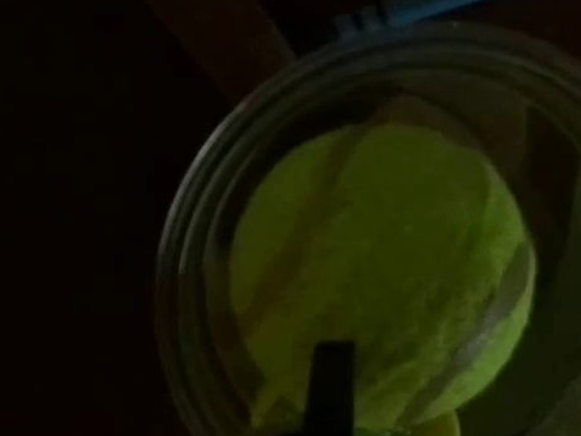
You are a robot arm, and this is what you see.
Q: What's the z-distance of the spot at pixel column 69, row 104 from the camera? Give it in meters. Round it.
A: 0.26 m
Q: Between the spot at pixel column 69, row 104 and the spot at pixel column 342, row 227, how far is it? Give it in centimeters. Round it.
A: 12 cm
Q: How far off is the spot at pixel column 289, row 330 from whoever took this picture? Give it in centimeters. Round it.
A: 17 cm
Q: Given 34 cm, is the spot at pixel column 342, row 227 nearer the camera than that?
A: yes
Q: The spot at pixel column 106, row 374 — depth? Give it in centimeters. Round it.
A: 27 cm
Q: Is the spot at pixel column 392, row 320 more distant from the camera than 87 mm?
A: yes
